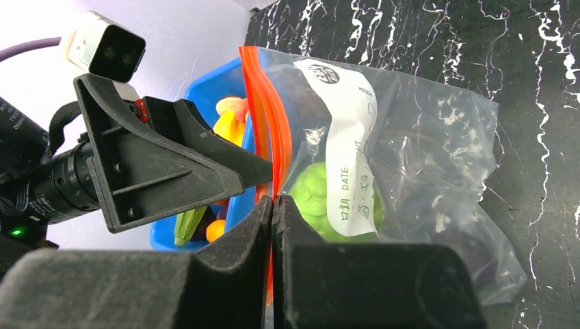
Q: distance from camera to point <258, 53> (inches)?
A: 7.5 inches.
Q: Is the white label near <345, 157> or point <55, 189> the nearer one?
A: The white label near <345, 157>.
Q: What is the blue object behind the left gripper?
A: It is a bin holding colorful items.
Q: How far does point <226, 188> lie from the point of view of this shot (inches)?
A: 7.2 inches.
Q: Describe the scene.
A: Black gripper fingers hold the orange-edged opening of a clear plastic bag with a green item inside, above a dark countertop with white veins. Another black gripper reaches in from the left. Behind it, a blue bin holds several colorful items.
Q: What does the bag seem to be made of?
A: Clear plastic
